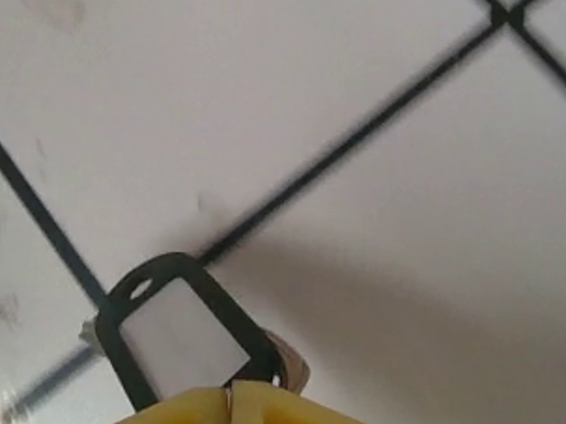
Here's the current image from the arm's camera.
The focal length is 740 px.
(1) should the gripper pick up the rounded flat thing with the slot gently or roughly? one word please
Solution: gently
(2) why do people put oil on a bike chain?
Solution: oil cuts down friction and helps stop the chain from rusting.
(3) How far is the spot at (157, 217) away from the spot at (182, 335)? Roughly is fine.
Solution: Looks like 27 millimetres.
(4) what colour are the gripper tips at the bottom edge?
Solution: yellow
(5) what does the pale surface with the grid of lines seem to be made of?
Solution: tiles, maybe ceramic
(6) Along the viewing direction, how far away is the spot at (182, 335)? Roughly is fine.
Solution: I'd estimate 137 millimetres.
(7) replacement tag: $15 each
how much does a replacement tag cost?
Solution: $15
